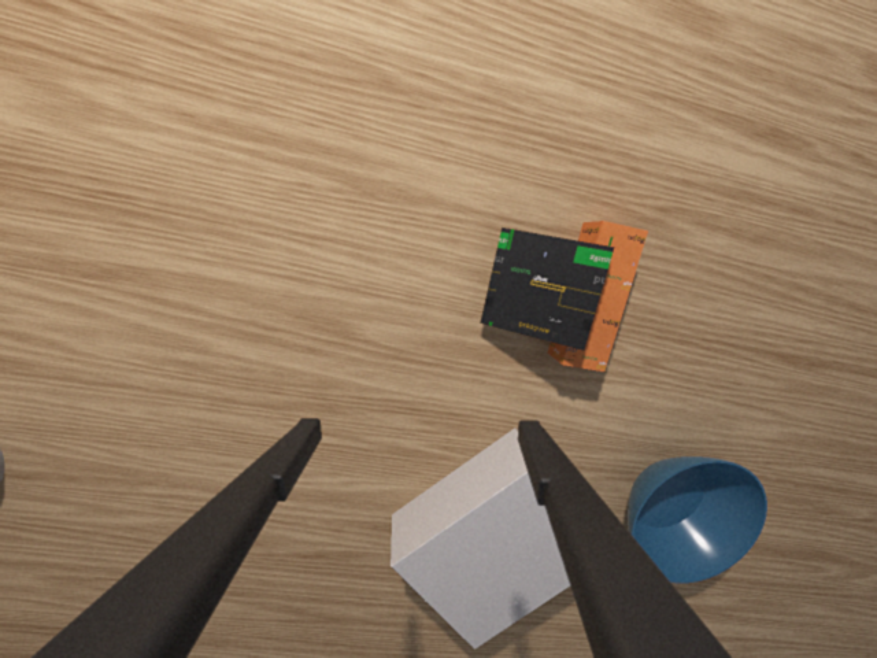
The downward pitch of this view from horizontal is 75 deg.
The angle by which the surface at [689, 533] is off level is 55 deg.
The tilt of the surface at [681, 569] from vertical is 23 deg.
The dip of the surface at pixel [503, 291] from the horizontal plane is 27 deg.
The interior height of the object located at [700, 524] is 42 mm.
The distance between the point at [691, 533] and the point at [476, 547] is 243 mm.
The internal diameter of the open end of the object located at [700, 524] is 127 mm.
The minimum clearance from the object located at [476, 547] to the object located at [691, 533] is 28 mm.
